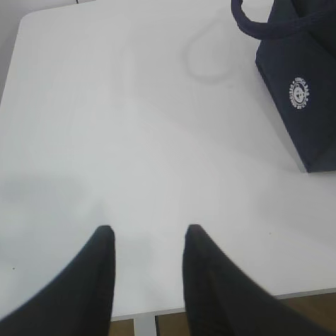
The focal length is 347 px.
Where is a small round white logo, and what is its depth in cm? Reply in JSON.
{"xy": [298, 92], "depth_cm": 38.8}
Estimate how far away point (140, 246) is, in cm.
37.1
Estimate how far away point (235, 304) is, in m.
0.072
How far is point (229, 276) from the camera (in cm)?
8.4
